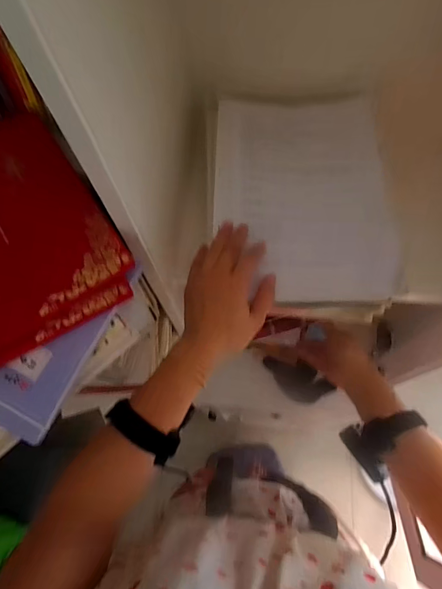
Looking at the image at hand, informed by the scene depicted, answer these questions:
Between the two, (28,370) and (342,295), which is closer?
(28,370)

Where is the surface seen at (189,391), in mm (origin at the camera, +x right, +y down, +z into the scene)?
(-31, 96, 334)

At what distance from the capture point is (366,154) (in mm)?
422

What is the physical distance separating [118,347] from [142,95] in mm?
308

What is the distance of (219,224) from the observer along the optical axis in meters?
0.40

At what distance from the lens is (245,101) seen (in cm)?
46.5

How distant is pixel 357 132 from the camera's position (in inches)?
17.20

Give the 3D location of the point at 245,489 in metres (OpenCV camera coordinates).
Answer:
(0.031, 0.240, 0.416)

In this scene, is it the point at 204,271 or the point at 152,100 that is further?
the point at 152,100

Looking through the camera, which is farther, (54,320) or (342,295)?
(342,295)

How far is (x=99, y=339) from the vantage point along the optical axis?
319 millimetres

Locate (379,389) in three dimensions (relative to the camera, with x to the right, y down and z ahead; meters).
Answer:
(0.190, 0.114, 0.405)

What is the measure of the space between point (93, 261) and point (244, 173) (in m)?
0.23

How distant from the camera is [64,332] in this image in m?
0.30

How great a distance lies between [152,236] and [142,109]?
156mm

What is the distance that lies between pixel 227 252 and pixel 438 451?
30.0cm

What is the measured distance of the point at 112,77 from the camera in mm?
383

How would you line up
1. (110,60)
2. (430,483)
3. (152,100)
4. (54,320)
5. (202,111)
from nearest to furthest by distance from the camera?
(54,320) < (430,483) < (110,60) < (152,100) < (202,111)

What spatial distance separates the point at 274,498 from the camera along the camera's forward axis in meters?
0.41

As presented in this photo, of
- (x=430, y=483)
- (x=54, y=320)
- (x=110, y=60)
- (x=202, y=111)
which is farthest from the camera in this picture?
(x=202, y=111)

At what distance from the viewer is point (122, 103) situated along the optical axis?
40.1cm

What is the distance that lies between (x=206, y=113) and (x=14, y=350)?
1.269ft
